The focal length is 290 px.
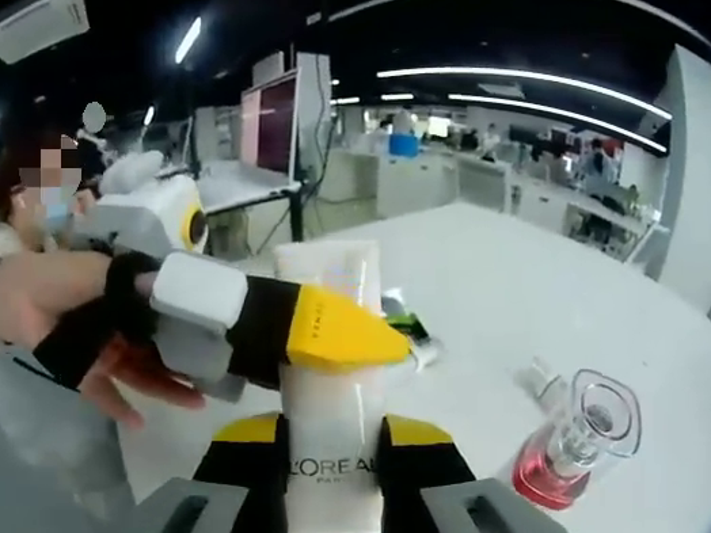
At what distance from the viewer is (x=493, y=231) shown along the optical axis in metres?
0.789

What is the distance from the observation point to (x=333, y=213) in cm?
342.5

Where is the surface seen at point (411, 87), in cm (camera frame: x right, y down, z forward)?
(105.8, -326.6, 443.1)

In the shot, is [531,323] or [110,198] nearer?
[110,198]

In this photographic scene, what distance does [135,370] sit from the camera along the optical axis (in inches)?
4.63

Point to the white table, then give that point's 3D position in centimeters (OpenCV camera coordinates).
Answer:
(519,289), at (30.7, 3.7, 47.7)

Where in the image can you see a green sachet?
[407,326]

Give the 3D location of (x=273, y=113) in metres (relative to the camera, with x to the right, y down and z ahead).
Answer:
(-0.173, -0.341, 0.550)

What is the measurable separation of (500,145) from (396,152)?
2602 mm

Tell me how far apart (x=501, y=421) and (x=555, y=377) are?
0.081 m

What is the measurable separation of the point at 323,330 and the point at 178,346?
0.057 m

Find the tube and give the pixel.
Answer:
(330, 411)

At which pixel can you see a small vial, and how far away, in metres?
(542, 379), 0.252 metres

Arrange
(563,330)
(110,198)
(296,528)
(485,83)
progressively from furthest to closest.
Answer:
(485,83)
(563,330)
(110,198)
(296,528)

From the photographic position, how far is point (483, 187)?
181.4 centimetres

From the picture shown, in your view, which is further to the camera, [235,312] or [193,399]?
[193,399]

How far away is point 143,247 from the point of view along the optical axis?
111 mm

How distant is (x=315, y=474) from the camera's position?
8.0 centimetres

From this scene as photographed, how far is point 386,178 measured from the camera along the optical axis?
2935mm

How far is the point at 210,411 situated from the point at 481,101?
5705 millimetres

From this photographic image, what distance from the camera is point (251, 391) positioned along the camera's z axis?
26.4cm

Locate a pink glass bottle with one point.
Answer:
[566, 459]
